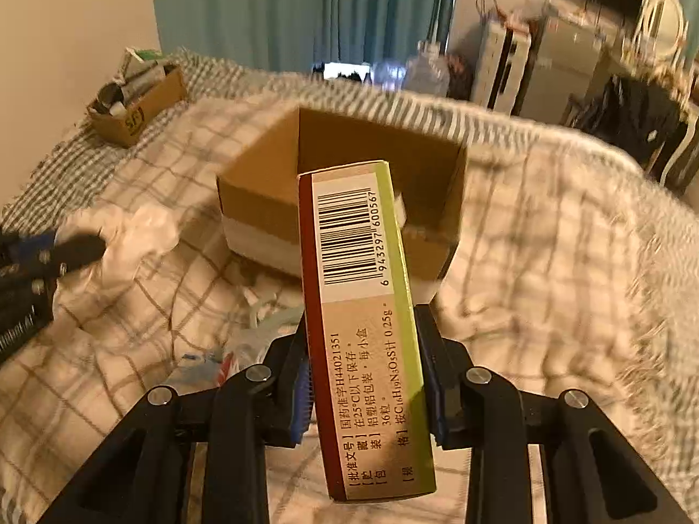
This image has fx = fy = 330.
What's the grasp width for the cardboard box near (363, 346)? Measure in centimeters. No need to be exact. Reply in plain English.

The cardboard box near (363, 346) is approximately 3 cm in width.

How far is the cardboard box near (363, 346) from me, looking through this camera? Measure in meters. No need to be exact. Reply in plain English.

The distance from the camera to the cardboard box near (363, 346) is 0.08 m.

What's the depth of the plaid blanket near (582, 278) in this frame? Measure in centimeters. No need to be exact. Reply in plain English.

The plaid blanket near (582, 278) appears at a camera distance of 36 cm.

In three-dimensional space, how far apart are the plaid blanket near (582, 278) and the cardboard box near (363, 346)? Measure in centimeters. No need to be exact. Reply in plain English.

The plaid blanket near (582, 278) and the cardboard box near (363, 346) are 39 cm apart.

